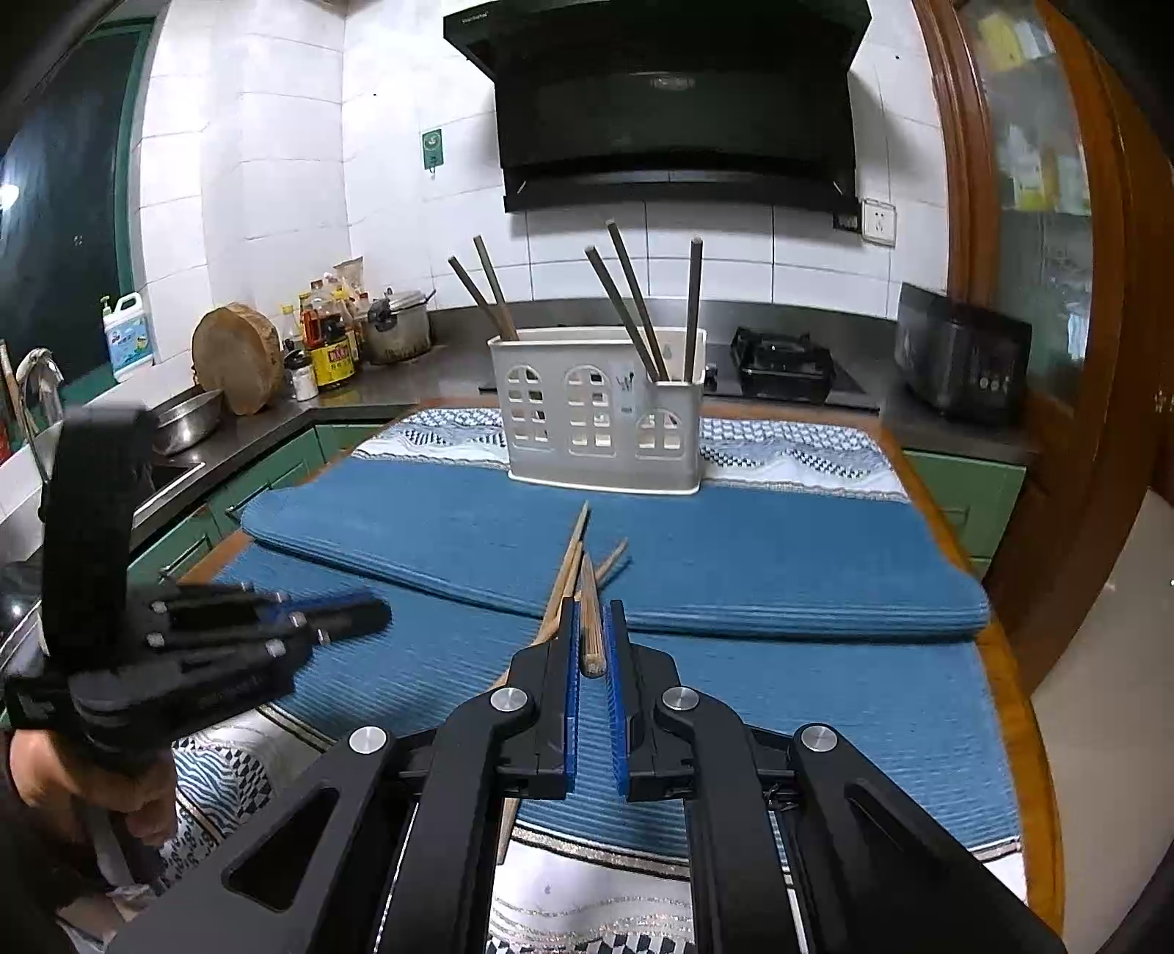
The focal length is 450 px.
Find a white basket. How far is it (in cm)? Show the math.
Location: (585, 419)
Edge pixels: (593, 488), (597, 326)
Size in pixels = √((597 − 593)² + (488 − 326)²) = 162 px
True size ≈ 15.6 cm
Depth = focal length × true size / size in pixels = 450 × 15.6 / 162 = 43.3 cm
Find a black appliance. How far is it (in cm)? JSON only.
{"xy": [731, 124], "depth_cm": 73.2}
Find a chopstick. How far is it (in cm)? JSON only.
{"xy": [662, 369], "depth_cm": 35.5}
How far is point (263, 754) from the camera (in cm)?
19.3
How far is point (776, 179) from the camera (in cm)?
80.0
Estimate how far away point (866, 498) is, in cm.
37.7
